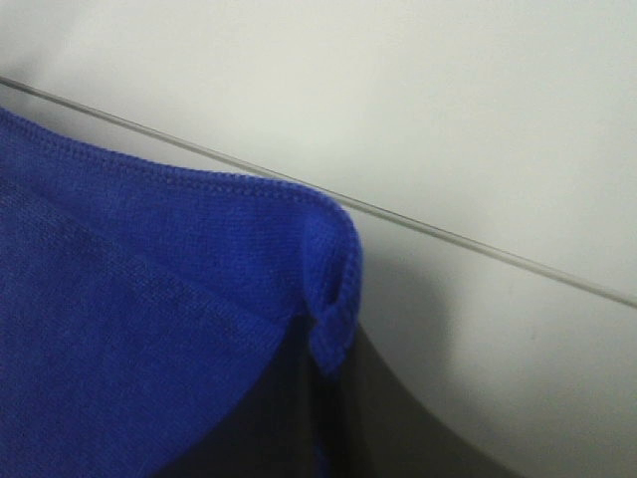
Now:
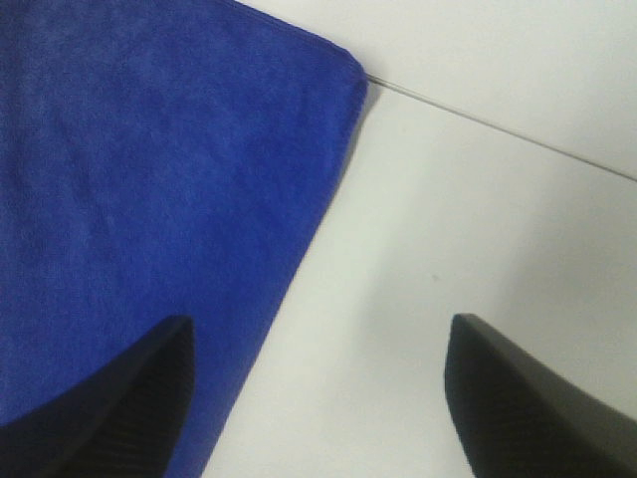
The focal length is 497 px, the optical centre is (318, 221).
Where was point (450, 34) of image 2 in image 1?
[591, 167]
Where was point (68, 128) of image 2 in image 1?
out of view
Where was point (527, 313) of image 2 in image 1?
out of view
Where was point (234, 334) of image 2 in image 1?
out of view
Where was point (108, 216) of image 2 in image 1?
out of view
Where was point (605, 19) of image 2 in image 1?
out of view
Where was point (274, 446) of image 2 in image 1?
out of view
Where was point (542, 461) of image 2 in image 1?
on the gripper
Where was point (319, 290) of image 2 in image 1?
out of view
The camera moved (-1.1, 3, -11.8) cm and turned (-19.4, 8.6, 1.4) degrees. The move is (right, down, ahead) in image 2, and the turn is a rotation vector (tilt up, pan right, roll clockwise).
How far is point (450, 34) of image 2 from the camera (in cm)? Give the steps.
In image 1: (591, 167)
Lens distortion: small
With the camera's turn undone = (591, 167) rotated by (19.4, -8.6, -1.4) degrees = (518, -13)
Disparity in x = 518 - 450 = 68 px
Pixels from centre = 518 - 318 = 200 px
Depth = (focal length * move right - pixels from centre * move ahead) / disparity = (497 * (-1.1) - 200 * (-11.8)) / 68 = (-546.7 - (-2360)) / 68 = 1813.3 / 68 = 26.7 cm
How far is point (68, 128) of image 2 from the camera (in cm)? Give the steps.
In image 1: out of view, so can't triangulate
Estimated depth ~ 27.9 cm
